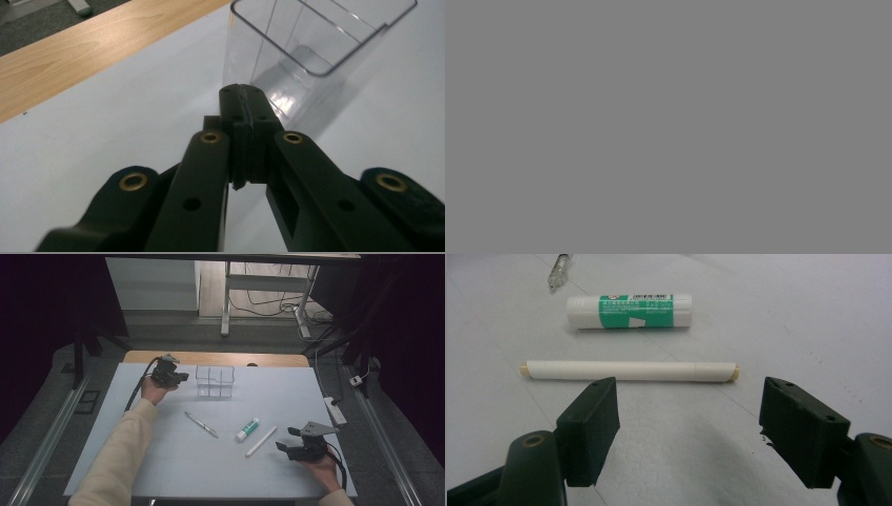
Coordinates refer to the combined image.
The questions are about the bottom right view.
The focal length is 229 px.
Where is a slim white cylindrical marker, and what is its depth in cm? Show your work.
Pixel: (627, 370)
Edge pixels: (520, 370), (738, 372)
Apparent size = sqrt((738 - 520)^2 + (372 - 370)^2) = 218 px
Physical size ≈ 14.9 cm
Depth = focal length * physical size / apparent size = 229 * 14.9 / 218 = 15.7 cm
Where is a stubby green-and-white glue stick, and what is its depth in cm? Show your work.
Pixel: (629, 311)
Edge pixels: (567, 312), (691, 309)
Apparent size = sqrt((691 - 567)^2 + (312 - 309)^2) = 124 px
Physical size ≈ 9.6 cm
Depth = focal length * physical size / apparent size = 229 * 9.6 / 124 = 17.7 cm
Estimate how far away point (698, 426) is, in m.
0.139
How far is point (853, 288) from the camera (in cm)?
21.8
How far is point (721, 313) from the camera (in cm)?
20.1
